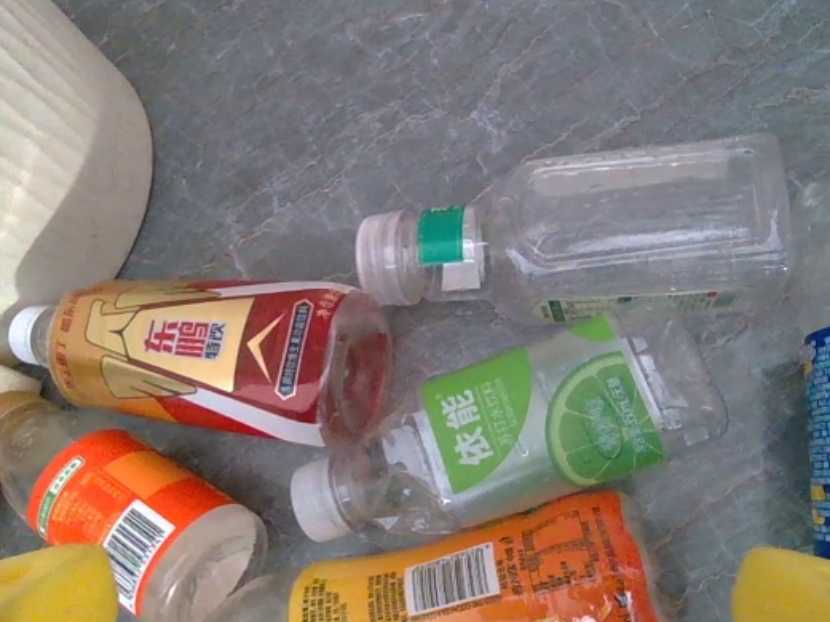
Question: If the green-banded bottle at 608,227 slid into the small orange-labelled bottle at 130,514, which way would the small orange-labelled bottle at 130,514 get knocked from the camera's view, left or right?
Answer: left

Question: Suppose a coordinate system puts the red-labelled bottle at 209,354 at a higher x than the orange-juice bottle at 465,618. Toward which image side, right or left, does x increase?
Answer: left

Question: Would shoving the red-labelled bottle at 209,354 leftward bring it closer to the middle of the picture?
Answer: no

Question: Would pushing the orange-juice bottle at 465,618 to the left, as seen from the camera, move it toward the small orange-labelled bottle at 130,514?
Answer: yes

